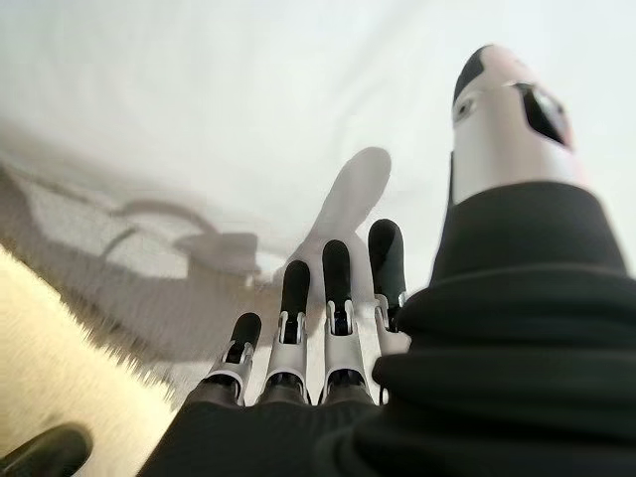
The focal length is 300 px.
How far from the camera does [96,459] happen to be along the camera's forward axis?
309 mm

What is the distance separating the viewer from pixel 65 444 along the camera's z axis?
30.2cm

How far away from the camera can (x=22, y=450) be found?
11.38 inches

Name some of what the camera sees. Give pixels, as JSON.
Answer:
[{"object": "white cloth", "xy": [200, 98]}]
